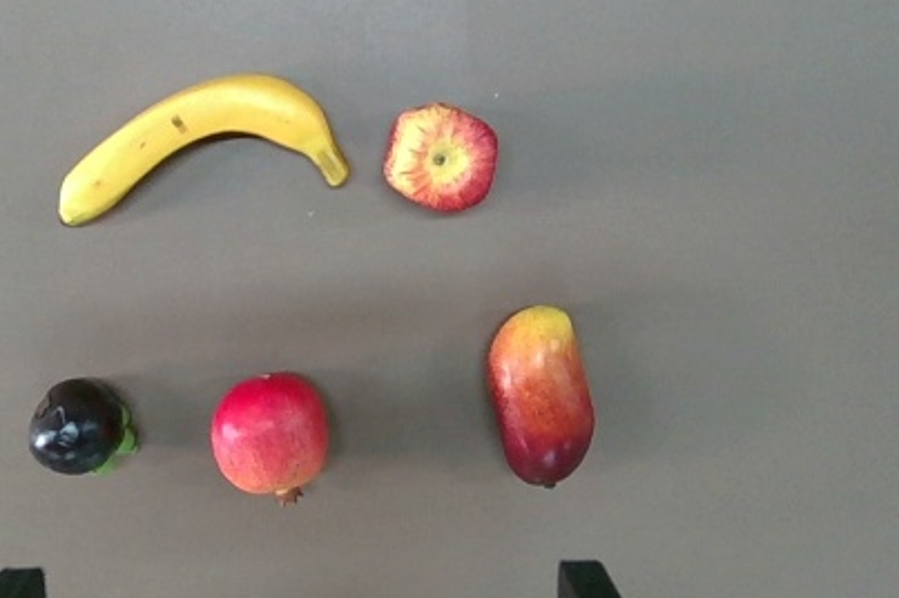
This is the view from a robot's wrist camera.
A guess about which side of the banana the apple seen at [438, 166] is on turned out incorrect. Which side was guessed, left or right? left
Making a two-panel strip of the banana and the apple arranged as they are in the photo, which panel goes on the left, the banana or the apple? the banana
